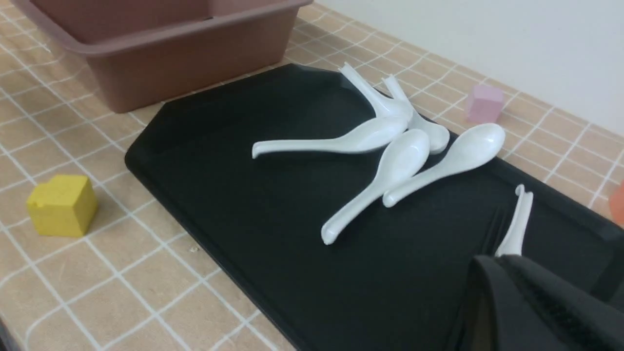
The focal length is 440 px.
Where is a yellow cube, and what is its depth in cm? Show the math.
Position in the image: (62, 204)
Opposite edges: (61, 236), (62, 174)
Span in pixels = sqrt((62 - 61)^2 + (236 - 174)^2) = 62 px
Actual span: about 4.7 cm
Depth = focal length * actual span / span in pixels = 440 * 4.7 / 62 = 33.4 cm
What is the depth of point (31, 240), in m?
0.336
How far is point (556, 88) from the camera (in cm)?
56.4
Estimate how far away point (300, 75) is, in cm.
52.9
